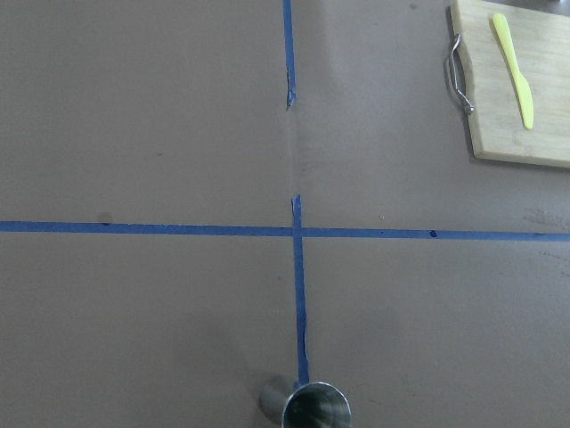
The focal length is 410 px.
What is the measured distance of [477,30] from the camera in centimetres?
55.6

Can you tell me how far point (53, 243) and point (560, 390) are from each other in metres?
0.537

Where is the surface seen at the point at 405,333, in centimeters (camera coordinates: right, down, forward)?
(12.3, 12.0, 42.5)

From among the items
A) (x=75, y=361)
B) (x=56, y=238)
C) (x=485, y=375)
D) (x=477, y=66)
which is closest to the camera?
(x=75, y=361)

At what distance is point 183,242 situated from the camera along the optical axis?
1.334 ft

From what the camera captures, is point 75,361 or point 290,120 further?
point 290,120

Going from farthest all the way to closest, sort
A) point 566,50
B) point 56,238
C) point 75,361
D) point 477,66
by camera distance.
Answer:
point 566,50
point 477,66
point 56,238
point 75,361

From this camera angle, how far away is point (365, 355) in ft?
1.343

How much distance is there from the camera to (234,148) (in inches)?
17.67

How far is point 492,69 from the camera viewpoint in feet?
1.771

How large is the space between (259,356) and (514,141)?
1.310ft

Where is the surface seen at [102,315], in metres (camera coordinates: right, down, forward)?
(-0.164, 0.089, 0.373)

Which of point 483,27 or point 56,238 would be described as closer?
point 56,238

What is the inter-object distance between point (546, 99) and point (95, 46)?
560mm

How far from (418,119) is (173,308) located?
0.360 m

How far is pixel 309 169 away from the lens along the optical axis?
1.508ft

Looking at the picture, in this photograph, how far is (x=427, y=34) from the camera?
559mm

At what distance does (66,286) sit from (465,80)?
20.55 inches

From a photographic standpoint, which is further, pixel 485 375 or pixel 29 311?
pixel 485 375

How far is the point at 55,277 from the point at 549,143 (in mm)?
582

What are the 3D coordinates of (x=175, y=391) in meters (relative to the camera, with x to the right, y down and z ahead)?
(-0.097, 0.155, 0.365)

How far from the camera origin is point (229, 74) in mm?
476

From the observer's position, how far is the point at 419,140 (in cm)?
50.3
